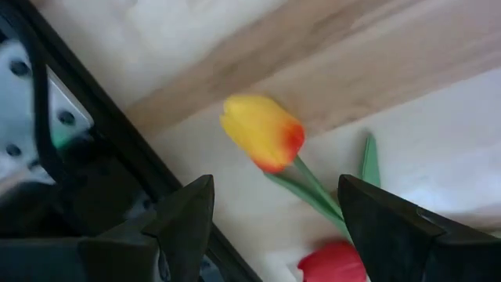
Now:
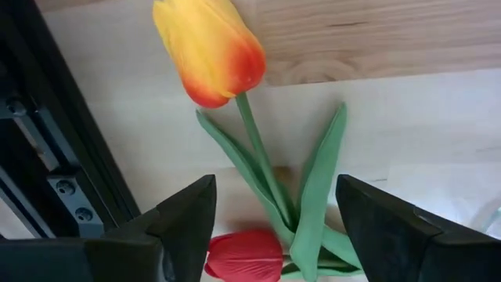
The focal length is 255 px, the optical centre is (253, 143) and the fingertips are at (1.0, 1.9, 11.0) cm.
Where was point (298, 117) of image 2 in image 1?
[339, 152]
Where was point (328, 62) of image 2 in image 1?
[347, 109]
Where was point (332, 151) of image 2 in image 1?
[373, 170]
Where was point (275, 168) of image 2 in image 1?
[332, 192]
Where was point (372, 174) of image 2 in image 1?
[413, 177]
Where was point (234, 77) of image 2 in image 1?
[287, 150]
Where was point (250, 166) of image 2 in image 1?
[315, 197]
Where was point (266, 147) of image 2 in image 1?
[321, 181]
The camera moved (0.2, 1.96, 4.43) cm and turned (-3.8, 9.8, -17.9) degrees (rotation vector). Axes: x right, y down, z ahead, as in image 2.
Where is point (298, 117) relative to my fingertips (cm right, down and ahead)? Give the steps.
Match in image 1: (339, 152)
Lens distortion: small
Corrected for the turn = (339, 152) rotated by (3.8, -9.8, 17.9) degrees = (289, 154)
Shift in y = 154 − 117 = 37 px
Pixels from centre = 154 − 143 = 11 px
Depth = (focal length × move down − pixels from centre × move ahead) / shift = (255 × 1.96 − 11 × 4.43) / 37 = (499.8 − 48.73) / 37 = 451.07 / 37 = 12.2 cm
Right of the camera = (x − centre x) × depth / focal length = (298 − 253) × 12.2 / 255 = 2.2 cm
Down from the camera = (y − centre y) × depth / focal length = (117 − 143) × 12.2 / 255 = -1.2 cm
Offset = (right, down, depth) − fingertips = (2.2, -1.2, 12.2) − (1.0, 1.9, 11.0) = (1.2, -3.1, 1.2) cm
Between the fingers? no
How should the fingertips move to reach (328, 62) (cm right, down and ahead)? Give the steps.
Match in image 1: (347, 109)
Lens distortion: small
Corrected for the turn = (347, 109) rotated by (3.8, -9.8, 17.9) degrees = (309, 117)
Shift in y = 117 − 62 = 55 px
Pixels from centre = 117 − 143 = -26 px
Depth = (focal length × move down − pixels from centre × move ahead) / shift = (255 × 1.96 − (-26) × 4.43) / 55 = (499.8 − (-115.18)) / 55 = 614.98 / 55 = 11.2 cm
Right of the camera = (x − centre x) × depth / focal length = (328 − 253) × 11.2 / 255 = 3.3 cm
Down from the camera = (y − centre y) × depth / focal length = (62 − 143) × 11.2 / 255 = -3.6 cm
Offset = (right, down, depth) − fingertips = (3.3, -3.6, 11.2) − (1.0, 1.9, 11.0) = (2.3, -5.5, 0.2) cm
Between the fingers? no
